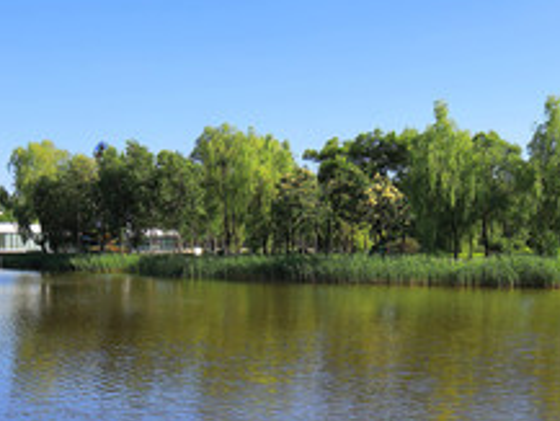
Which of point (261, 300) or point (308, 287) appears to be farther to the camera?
point (308, 287)

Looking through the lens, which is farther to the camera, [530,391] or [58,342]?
[58,342]

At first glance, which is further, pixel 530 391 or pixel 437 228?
pixel 437 228

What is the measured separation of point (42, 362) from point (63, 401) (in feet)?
14.2

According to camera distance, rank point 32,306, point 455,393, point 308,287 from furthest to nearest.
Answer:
point 308,287 > point 32,306 > point 455,393

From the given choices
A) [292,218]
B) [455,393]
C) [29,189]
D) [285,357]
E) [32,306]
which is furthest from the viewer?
[29,189]

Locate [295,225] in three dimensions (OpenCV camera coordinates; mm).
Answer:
(661, 931, 56314)

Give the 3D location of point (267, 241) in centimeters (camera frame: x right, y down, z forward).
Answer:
(-118, 220, 6757)

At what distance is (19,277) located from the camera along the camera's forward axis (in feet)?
186

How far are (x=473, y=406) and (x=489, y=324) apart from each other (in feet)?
40.6

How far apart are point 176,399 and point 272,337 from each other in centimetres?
878

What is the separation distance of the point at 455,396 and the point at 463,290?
26.9 meters

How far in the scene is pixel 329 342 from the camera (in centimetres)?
2076

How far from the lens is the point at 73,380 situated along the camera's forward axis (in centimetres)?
1473

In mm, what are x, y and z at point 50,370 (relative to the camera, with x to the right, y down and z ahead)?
(-3957, 2734, 15897)

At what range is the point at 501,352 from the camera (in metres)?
18.9

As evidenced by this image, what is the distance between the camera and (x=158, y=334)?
22316 mm

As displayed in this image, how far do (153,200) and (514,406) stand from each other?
51.7 m

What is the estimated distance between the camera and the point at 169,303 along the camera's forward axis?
111ft

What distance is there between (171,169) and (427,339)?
42.7m

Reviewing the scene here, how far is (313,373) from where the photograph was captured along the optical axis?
52.2 feet

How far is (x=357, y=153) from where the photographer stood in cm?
7313

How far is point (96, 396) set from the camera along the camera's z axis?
1330cm
